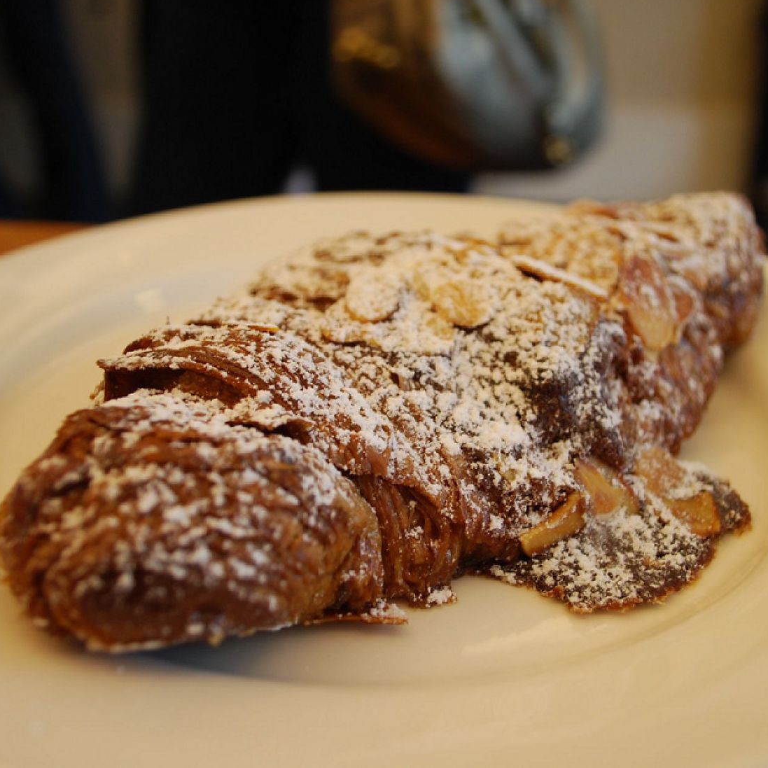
Operator: What distance separates the sliced almond at (x=558, y=276) from the camera? Reply in plain English.
Robot: 275 mm from the camera.
Operator: Need depth of the croissant at (x=402, y=433) from the camera. Reply in plain English.
Robot: I'd estimate 243 mm.
Operator: Kindly provide the distance between the sliced almond at (x=558, y=276) and the croissant at (x=402, y=433). Reply in plain English.
Robot: Somewhere around 52 mm.
Operator: Depth estimate for pixel (x=486, y=444), please. Reply in plain English.
Robot: Close to 252 mm.
Operator: Would you say pixel (x=320, y=391) lies more than 320 mm from where the camera is? Reply YES or NO.
Robot: NO
